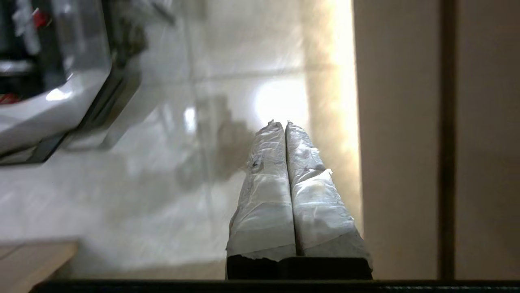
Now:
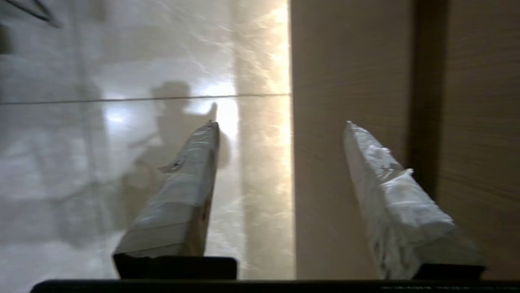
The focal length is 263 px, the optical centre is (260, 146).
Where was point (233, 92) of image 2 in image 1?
[302, 65]
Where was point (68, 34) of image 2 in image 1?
[182, 32]
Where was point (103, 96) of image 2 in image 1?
[206, 76]
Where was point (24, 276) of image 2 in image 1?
[156, 211]
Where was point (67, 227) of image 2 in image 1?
[183, 175]
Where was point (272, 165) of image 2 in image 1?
[336, 126]
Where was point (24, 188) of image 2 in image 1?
[156, 146]
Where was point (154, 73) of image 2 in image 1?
[241, 55]
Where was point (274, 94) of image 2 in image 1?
[335, 65]
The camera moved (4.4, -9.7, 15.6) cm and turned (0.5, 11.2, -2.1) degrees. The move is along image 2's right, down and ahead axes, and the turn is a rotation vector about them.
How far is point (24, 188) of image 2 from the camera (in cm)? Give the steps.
In image 1: (156, 146)
Lens distortion: small
Without the rotation = (156, 146) rotated by (-0.5, -11.2, 2.1) degrees = (91, 143)
Disparity in x = 91 - 24 = 67 px
Pixels from centre = 91 - 260 = -169 px
Depth = (focal length × move right - pixels from centre × move ahead) / disparity = (263 × 4.4 - (-169) × 15.6) / 67 = (1157.2 - (-2636.4)) / 67 = 3793.6 / 67 = 56.6 cm
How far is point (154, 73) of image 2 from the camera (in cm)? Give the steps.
In image 1: (241, 55)
Lens distortion: small
Without the rotation = (241, 55) rotated by (-0.5, -11.2, 2.1) degrees = (192, 53)
Disparity in x = 192 - 154 = 38 px
Pixels from centre = 192 - 260 = -68 px
Depth = (focal length × move right - pixels from centre × move ahead) / disparity = (263 × 4.4 - (-68) × 15.6) / 38 = (1157.2 - (-1060.8)) / 38 = 2218 / 38 = 58.4 cm
